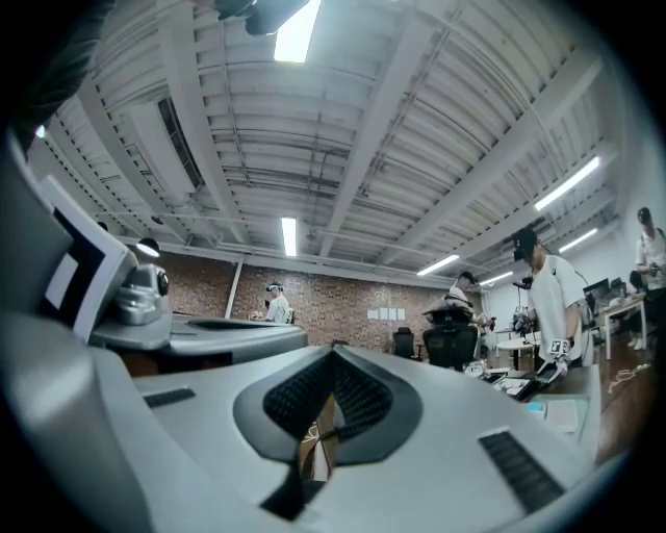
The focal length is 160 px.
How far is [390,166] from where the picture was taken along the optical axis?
179.0cm

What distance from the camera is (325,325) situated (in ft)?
11.62

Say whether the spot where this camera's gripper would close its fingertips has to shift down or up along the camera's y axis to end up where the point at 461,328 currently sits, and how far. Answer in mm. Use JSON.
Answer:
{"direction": "down", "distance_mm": 523}

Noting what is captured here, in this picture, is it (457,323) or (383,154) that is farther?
(383,154)

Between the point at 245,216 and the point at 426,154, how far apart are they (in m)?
3.19

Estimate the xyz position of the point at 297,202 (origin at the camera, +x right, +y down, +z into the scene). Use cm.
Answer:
(-57.6, -104.4, 250.7)

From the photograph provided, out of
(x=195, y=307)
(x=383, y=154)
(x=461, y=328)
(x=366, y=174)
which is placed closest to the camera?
(x=461, y=328)

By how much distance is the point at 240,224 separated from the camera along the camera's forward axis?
2.91 m

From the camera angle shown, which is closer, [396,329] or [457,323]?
[457,323]

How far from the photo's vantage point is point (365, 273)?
418.5 cm

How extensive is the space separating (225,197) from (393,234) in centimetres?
327.8

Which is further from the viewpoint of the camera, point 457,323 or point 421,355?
point 421,355

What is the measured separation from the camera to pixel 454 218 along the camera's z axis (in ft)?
8.39

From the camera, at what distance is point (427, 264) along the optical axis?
14.169 feet

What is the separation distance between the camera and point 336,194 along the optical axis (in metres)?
2.18

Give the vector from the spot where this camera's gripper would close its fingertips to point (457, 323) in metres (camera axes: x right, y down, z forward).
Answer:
(1.155, 0.482, 1.054)

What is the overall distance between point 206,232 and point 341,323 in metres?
3.93

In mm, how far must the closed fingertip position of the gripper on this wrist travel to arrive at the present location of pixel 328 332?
3726

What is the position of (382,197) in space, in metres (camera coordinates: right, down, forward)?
(0.809, -1.069, 2.318)

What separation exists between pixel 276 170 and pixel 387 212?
1944mm

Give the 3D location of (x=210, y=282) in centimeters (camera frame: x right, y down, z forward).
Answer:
(-293.4, 43.9, 326.7)

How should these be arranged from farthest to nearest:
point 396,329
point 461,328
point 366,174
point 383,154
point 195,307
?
point 396,329
point 195,307
point 366,174
point 383,154
point 461,328

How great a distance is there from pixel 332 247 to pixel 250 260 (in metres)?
2.06

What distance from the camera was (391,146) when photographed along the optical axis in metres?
1.54

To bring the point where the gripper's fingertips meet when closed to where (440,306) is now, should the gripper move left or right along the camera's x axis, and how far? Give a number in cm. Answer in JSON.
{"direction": "right", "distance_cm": 100.2}

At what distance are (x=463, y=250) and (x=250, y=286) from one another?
5.38m

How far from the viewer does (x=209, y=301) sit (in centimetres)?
311.8
